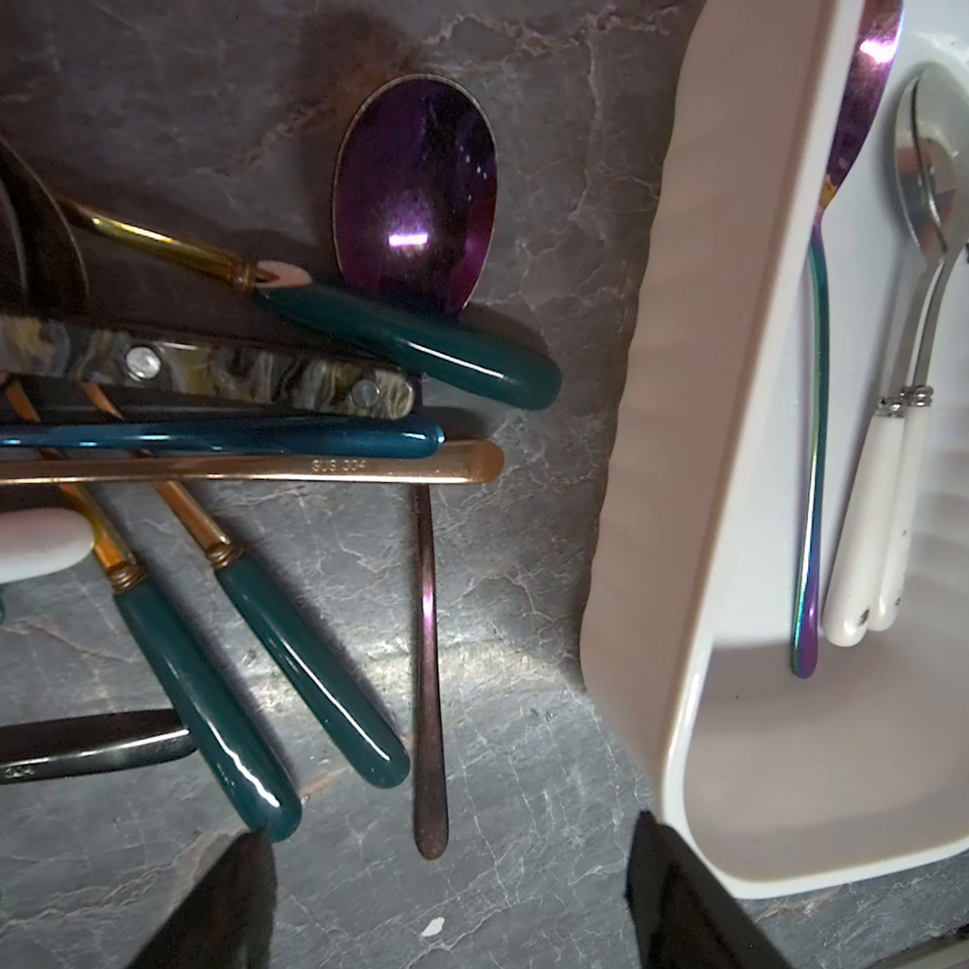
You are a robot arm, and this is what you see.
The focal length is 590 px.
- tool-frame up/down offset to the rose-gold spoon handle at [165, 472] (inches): 1.4 up
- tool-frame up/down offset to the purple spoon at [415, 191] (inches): 3.6 up
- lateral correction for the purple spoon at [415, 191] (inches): 0.3 left
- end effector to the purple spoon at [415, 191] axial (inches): 3.2
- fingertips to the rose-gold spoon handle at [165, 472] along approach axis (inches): 2.5
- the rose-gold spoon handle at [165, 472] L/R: left
